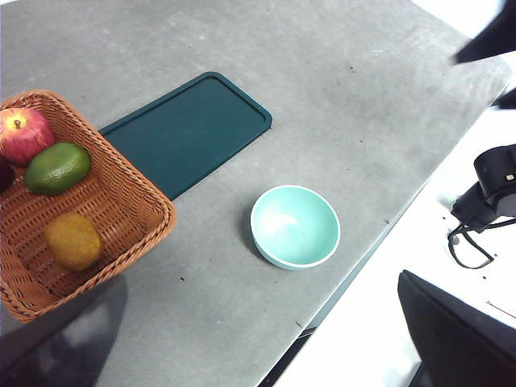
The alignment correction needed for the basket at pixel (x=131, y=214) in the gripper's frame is 177 mm to the left and 124 mm down.
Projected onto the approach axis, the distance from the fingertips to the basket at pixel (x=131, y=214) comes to 342 mm.
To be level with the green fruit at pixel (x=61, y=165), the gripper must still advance 336 mm.
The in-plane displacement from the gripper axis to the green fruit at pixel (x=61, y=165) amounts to 253 mm to the left and 56 mm down.
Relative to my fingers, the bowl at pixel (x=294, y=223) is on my right.
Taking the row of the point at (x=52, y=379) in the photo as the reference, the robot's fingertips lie above it.
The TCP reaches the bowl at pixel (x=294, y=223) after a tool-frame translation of 44 mm to the right, 158 mm down and 384 mm forward.
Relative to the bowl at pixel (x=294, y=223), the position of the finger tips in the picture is lower.
